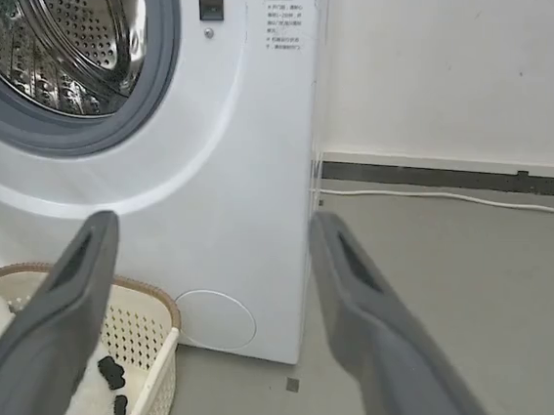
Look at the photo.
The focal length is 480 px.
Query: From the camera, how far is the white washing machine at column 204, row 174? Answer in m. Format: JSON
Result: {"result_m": 0.502}
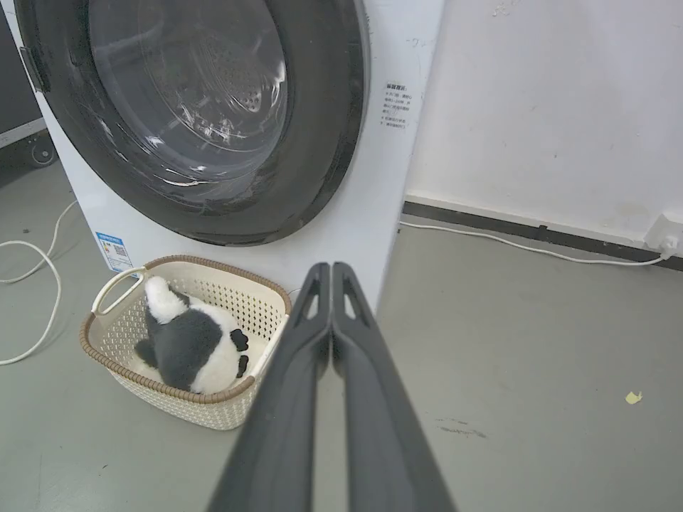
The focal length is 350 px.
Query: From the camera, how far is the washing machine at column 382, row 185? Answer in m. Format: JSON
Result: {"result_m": 0.455}
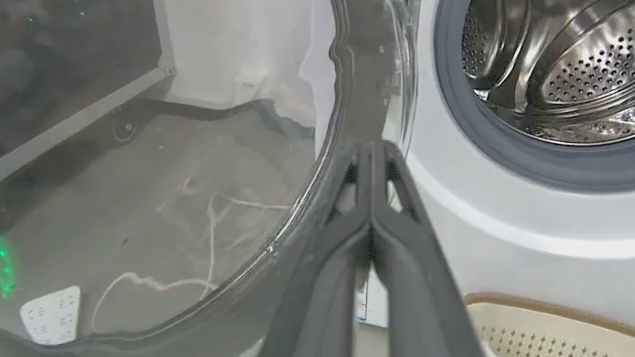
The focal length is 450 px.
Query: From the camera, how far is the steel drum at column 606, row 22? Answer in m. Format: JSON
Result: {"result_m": 0.643}
